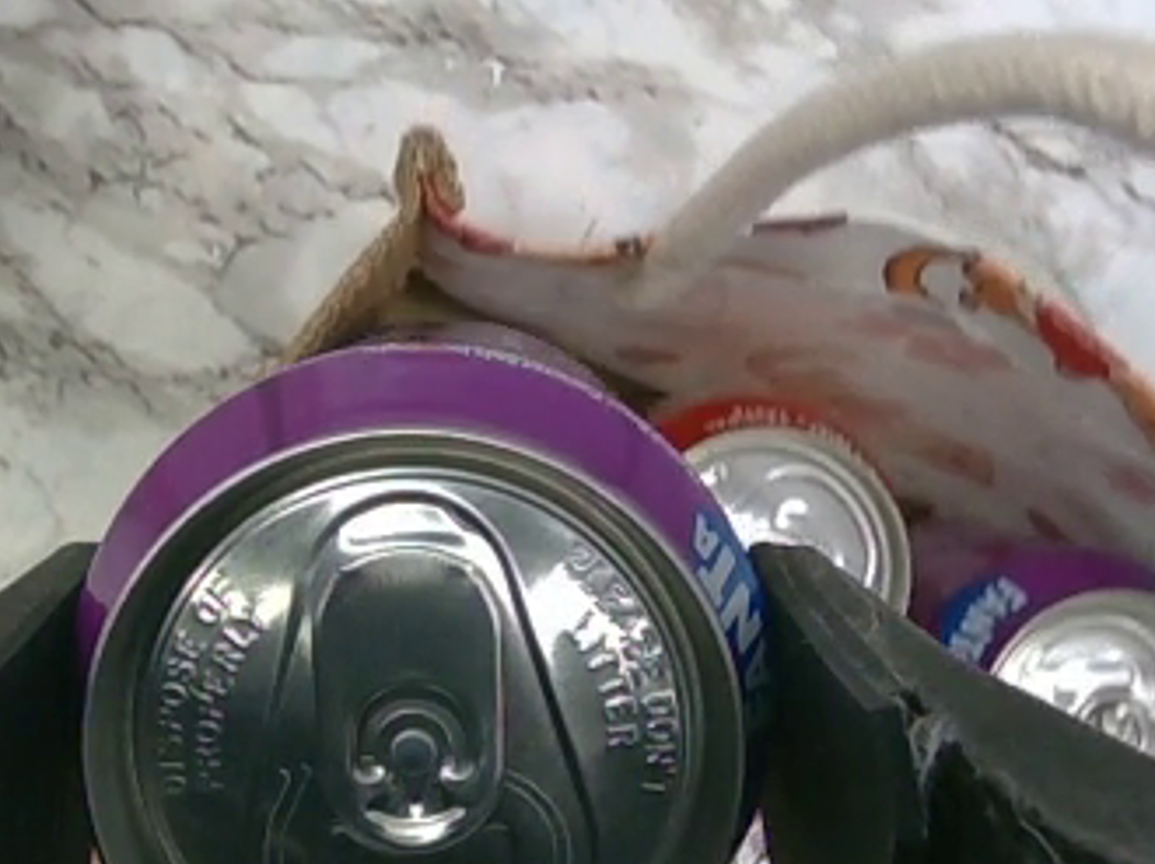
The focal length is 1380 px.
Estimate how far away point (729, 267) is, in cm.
23.5
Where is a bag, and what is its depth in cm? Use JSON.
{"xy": [995, 411], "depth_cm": 27.6}
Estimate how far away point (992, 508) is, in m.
0.323
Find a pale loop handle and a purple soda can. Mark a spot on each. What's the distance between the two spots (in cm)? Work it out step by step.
Pale loop handle: pixel (1149, 96), depth ≈ 12.7 cm
Purple soda can: pixel (418, 610), depth ≈ 11.3 cm
Gap in the image plane ≈ 8.1 cm
Depth gap = 12.7 - 11.3 = 1.4 cm
Total distance = √(gap in the image plane² + depth gap²) = √(8.1² + 1.4²) = 8.2 cm
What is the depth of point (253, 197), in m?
0.363
